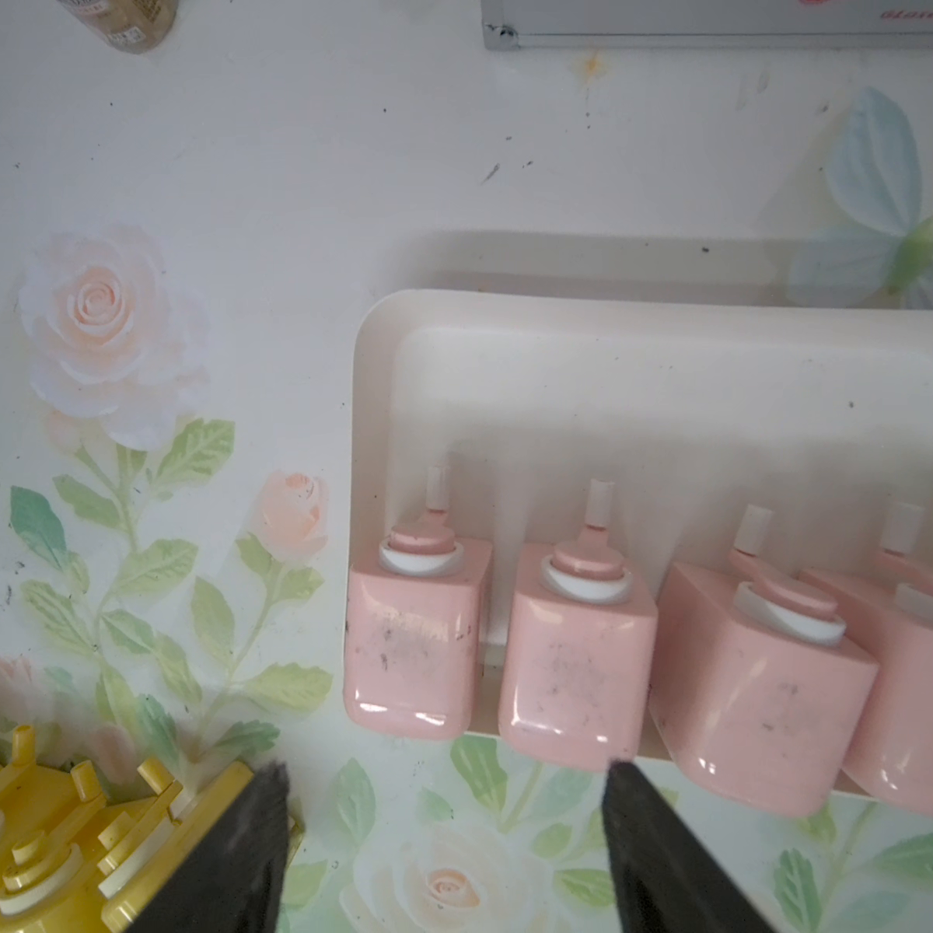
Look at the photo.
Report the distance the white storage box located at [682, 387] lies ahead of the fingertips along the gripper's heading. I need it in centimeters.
roughly 18.2cm
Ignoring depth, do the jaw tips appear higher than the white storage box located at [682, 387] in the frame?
no
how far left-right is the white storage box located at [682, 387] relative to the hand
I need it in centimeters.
right 11.1cm
